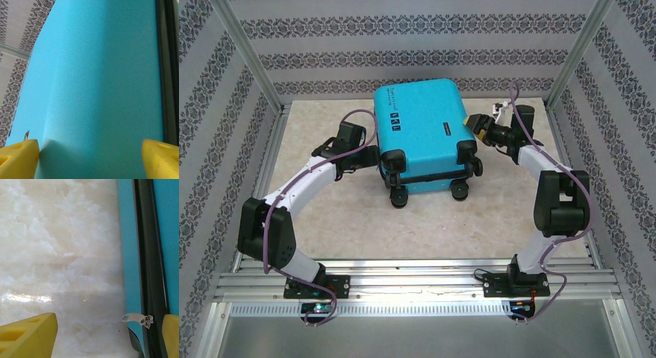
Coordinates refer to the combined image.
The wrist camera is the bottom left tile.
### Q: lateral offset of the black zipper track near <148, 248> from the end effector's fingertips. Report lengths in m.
It's 0.032 meters right.

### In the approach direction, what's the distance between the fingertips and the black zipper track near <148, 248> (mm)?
Roughly 51 millimeters ahead of the tips.

